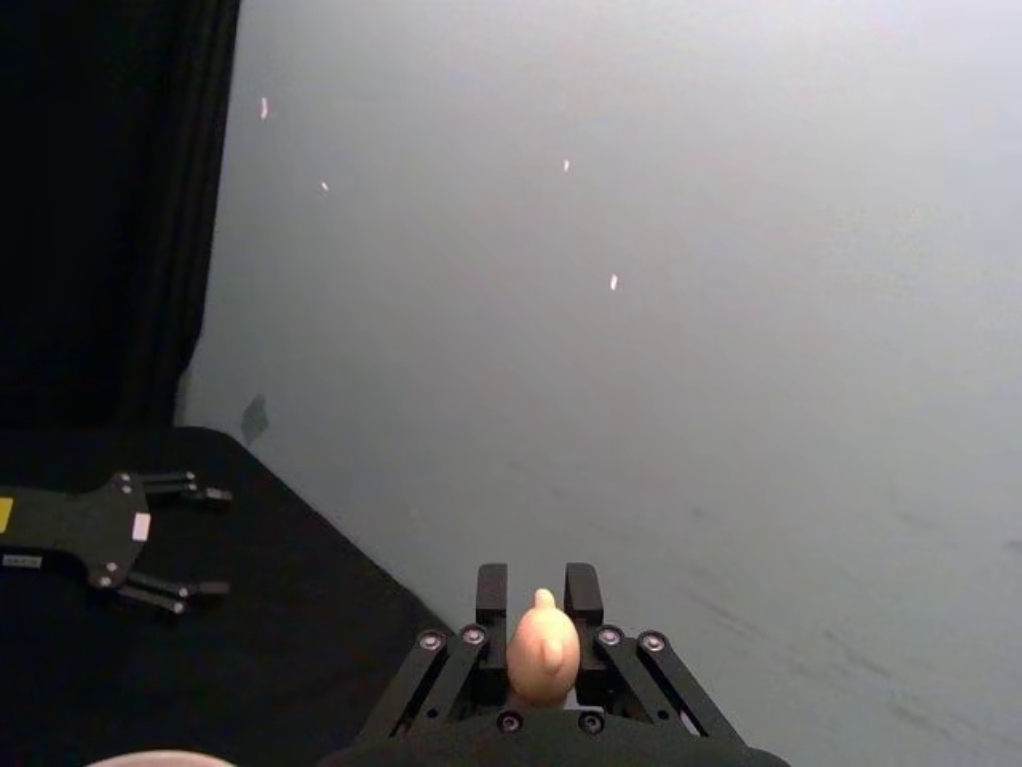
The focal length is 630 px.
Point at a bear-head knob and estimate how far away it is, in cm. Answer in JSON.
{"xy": [543, 647], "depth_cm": 12.8}
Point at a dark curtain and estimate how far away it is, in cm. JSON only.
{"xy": [96, 210], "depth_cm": 86.3}
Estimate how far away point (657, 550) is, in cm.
48.2
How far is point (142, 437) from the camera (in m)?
0.82
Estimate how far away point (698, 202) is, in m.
0.46
